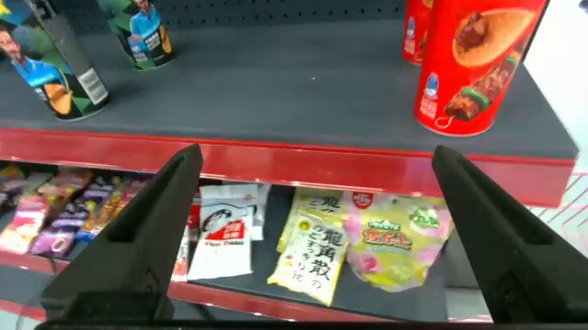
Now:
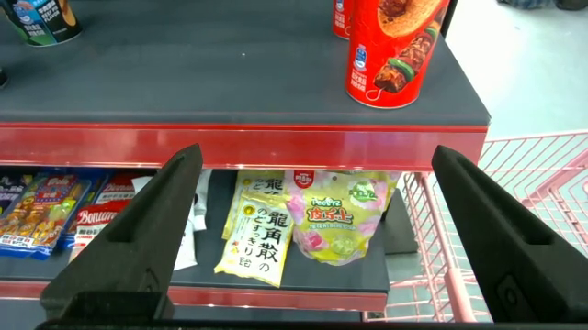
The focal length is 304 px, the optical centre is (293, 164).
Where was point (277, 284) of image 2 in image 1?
[328, 303]
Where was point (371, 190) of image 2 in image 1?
[433, 216]
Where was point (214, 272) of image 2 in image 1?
[267, 283]
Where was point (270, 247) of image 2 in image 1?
[323, 264]
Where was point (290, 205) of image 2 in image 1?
[346, 225]
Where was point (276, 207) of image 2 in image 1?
[331, 225]
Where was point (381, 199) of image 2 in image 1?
[444, 227]
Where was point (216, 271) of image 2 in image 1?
[269, 282]
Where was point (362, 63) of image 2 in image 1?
[433, 91]
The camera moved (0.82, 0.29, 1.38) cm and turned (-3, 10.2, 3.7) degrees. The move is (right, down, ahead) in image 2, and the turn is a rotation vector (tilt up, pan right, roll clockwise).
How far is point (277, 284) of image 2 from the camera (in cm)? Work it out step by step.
Same point in image 1: (328, 303)
Lens distortion: small
Without the rotation = (328, 303) rotated by (3, -10.2, -3.7) degrees = (282, 283)
Disparity in x = 282 - 277 = 5 px, too small to triangulate
Depth ~ 56.7 cm
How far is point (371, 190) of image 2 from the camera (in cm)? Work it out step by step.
Same point in image 1: (433, 216)
Lens distortion: small
Without the rotation = (433, 216) rotated by (3, -10.2, -3.7) degrees = (373, 190)
Disparity in x = 373 - 371 = 2 px, too small to triangulate
Depth ~ 48.4 cm
